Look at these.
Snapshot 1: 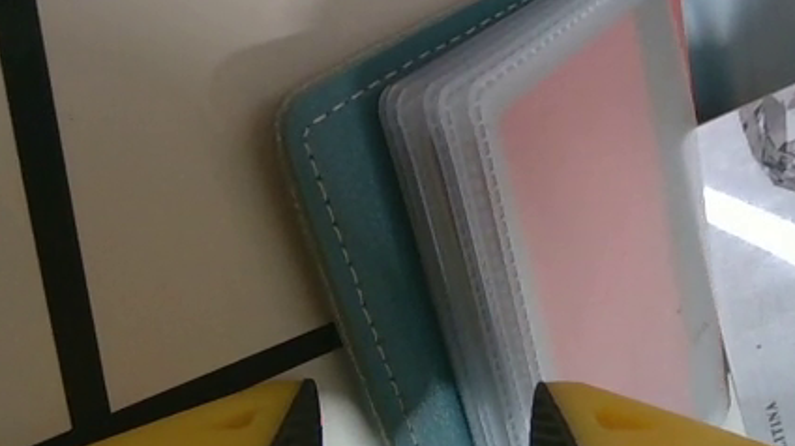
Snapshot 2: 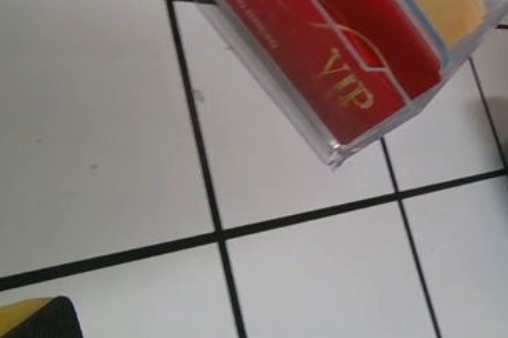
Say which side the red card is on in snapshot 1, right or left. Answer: right
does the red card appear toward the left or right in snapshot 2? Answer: right
